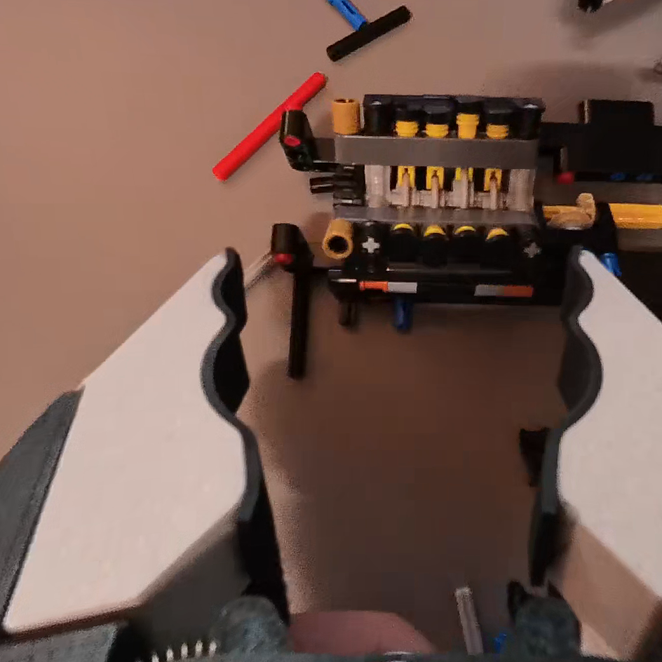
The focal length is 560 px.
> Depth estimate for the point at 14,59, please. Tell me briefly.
About 201 mm from the camera.
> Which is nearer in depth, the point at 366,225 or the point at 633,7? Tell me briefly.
Closer: the point at 366,225
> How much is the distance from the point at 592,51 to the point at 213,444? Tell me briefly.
179 mm or so.
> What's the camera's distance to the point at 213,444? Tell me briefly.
I'd estimate 83 mm.
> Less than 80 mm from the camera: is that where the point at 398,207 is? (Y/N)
N
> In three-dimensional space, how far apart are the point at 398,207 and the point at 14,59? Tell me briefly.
It's about 145 mm.
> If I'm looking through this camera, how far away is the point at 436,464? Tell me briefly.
Its depth is about 158 mm.
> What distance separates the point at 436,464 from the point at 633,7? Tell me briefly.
Roughly 168 mm.
